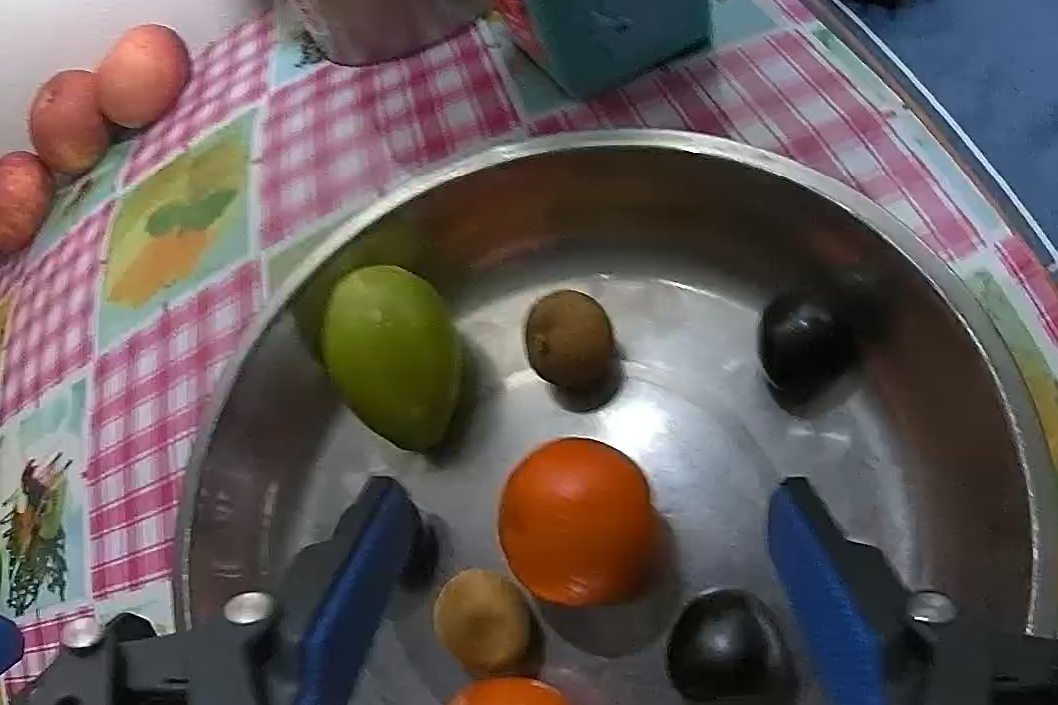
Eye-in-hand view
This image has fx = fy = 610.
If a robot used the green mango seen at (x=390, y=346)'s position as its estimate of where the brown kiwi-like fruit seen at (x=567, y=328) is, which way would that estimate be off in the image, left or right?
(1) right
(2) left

(2)

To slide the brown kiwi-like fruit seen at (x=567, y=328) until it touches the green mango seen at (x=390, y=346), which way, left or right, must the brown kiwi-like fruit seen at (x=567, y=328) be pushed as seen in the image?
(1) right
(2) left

(2)

